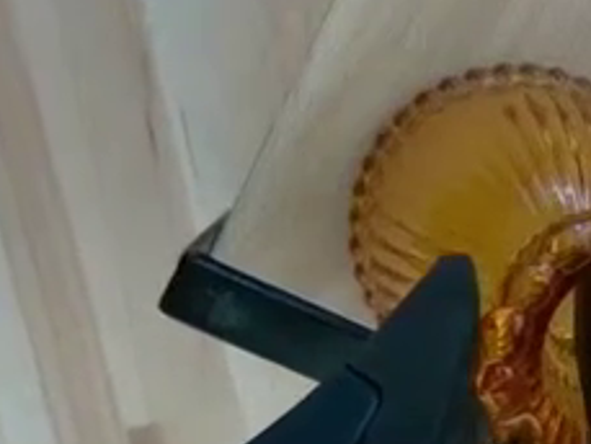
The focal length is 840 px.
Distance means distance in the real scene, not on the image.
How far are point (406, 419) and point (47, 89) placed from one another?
0.934ft

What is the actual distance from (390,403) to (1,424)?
1.021 ft

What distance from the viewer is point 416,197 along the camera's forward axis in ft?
0.527

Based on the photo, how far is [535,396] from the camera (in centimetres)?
9.4

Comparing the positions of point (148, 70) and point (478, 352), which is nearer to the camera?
point (478, 352)

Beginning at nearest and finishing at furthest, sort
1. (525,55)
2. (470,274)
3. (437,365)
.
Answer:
(437,365), (470,274), (525,55)

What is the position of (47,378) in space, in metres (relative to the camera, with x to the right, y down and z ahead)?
(-0.090, 0.058, 0.346)

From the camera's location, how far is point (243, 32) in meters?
0.316

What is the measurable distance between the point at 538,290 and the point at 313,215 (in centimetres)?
8.4

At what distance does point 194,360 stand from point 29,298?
65 millimetres

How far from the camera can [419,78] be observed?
17.0 centimetres

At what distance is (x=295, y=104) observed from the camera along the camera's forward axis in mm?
170

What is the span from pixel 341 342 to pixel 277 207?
1.40 inches

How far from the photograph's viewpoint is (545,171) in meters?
0.150

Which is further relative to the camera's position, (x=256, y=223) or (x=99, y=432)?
(x=99, y=432)

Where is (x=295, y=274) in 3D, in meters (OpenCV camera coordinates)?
(0.001, 0.011, 0.176)

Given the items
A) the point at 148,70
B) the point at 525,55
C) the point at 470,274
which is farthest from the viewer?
the point at 148,70

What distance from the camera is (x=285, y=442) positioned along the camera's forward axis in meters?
0.064

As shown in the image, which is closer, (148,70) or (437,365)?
(437,365)

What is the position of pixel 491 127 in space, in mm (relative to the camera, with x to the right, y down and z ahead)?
(38, -18, 160)

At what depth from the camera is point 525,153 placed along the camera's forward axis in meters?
0.154

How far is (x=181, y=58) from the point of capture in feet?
1.049

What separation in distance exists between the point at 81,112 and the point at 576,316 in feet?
0.845
